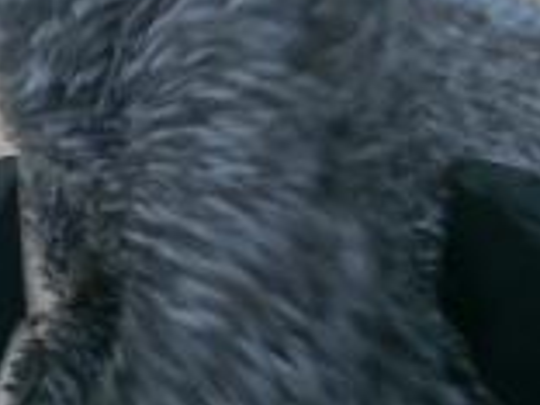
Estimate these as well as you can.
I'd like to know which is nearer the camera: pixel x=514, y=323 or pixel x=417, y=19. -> pixel x=514, y=323
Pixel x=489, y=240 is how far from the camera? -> 9 cm
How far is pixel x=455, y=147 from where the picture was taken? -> 12 cm
